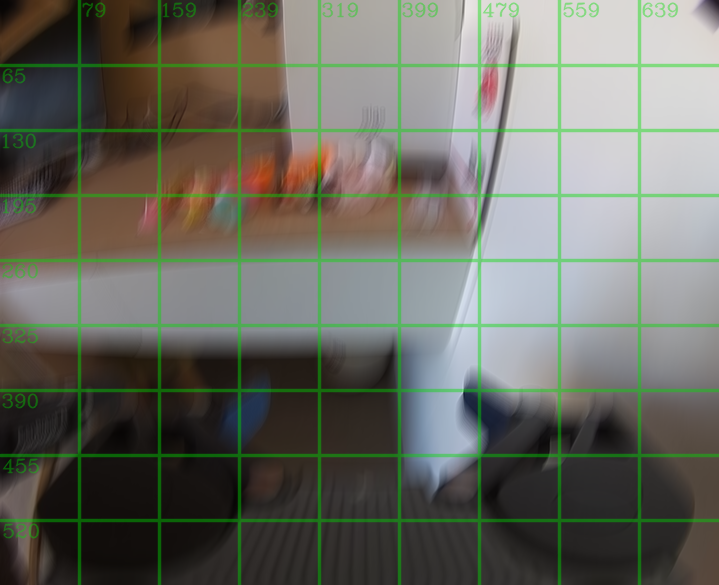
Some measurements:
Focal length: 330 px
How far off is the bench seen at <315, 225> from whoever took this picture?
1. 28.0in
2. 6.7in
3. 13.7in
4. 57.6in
3
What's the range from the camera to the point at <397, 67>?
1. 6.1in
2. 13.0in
2
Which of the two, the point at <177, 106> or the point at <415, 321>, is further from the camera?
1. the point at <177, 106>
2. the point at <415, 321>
1
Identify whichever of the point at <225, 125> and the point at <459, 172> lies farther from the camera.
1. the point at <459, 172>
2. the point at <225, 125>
2
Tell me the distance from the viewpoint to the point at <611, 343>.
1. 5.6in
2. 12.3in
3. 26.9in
1
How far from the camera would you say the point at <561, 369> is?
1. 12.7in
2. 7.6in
2
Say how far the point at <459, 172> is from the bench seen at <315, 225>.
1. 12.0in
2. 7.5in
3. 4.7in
2
